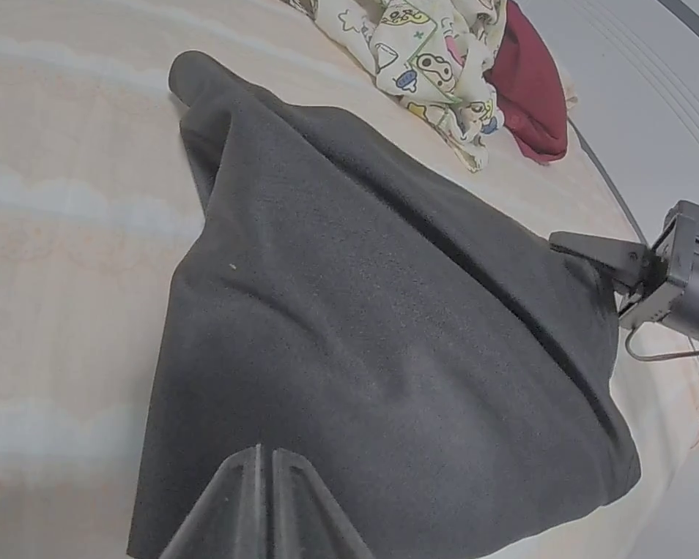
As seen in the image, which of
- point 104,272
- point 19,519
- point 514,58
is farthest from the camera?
point 514,58

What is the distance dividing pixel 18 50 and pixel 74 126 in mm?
58

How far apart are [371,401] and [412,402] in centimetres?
1.9

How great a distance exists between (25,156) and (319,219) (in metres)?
0.112

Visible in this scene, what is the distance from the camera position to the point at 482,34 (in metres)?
0.360

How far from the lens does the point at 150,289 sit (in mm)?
111

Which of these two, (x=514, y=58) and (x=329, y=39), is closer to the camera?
(x=329, y=39)

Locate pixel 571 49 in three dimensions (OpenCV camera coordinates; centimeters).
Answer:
(62.6, -59.4, 87.5)

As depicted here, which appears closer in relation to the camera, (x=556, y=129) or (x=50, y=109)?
(x=50, y=109)

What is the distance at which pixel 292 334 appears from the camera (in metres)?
0.120

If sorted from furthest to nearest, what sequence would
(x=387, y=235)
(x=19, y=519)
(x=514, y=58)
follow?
(x=514, y=58) → (x=387, y=235) → (x=19, y=519)

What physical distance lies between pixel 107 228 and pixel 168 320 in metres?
0.040

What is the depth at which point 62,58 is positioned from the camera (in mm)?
123

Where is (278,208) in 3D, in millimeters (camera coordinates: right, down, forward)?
(-25, -25, 132)

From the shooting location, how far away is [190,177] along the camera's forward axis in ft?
0.461

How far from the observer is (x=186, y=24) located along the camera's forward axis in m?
0.187

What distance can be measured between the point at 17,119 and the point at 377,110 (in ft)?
0.755

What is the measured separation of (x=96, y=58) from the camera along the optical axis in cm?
13.5

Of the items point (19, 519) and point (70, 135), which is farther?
point (70, 135)

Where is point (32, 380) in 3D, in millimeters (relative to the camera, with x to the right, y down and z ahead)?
(-83, 29, 77)

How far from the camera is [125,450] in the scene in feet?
0.284

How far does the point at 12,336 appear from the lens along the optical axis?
7.8 cm

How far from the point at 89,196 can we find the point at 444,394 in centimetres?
15.4
